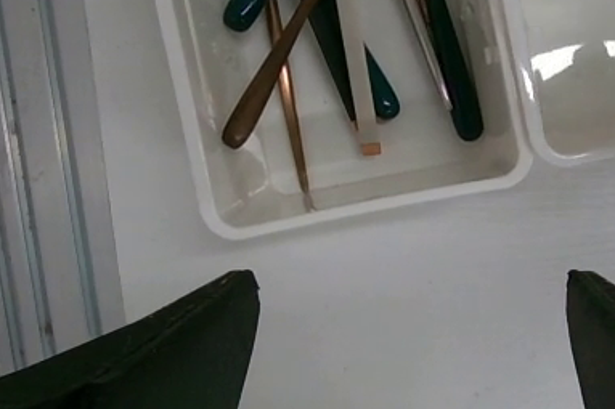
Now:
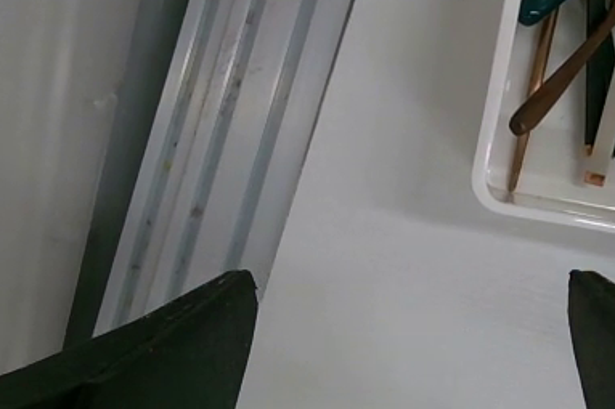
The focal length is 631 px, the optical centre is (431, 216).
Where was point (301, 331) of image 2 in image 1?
hidden
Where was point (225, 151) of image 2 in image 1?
[47, 261]
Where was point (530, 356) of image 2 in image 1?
[398, 338]
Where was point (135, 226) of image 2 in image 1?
[7, 361]
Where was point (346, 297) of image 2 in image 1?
hidden
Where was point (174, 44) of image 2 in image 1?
out of view
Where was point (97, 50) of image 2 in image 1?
out of view
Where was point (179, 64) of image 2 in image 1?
out of view
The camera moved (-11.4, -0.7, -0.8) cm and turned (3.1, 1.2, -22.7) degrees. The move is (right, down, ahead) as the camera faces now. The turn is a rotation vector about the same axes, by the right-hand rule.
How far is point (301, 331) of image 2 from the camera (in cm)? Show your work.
Match in image 1: hidden, so can't triangulate
Depth ≈ 36.8 cm
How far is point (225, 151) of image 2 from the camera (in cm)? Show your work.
Match in image 1: (47, 261)
Lens distortion: small
Corrected for the turn = (47, 261) rotated by (-3.1, -1.2, 22.7) degrees = (35, 139)
Shift in x = 35 - 225 = -190 px
Pixels from centre = 35 - 431 = -396 px
Depth = (focal length * move right - pixels from centre * move ahead) / shift = (631 * (-11.4) - (-396) * (-0.8)) / (-190) = (-7193.4 - 316.8) / (-190) = -7510.2 / (-190) = 39.5 cm
